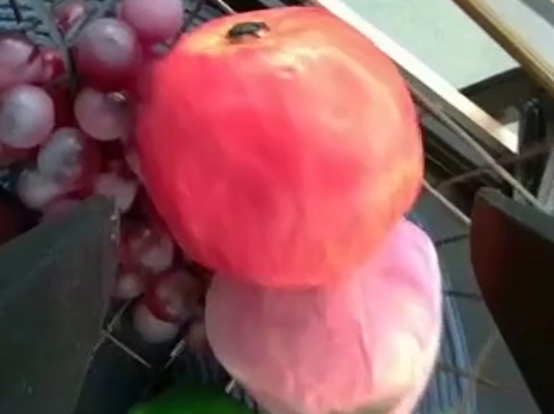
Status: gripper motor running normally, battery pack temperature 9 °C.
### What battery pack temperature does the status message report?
9 °C

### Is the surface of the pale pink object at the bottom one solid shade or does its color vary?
Its color varies

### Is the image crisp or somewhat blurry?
Somewhat blurry

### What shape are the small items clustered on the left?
Round, like grapes

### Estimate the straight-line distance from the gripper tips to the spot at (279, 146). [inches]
approximately 0.7 inches

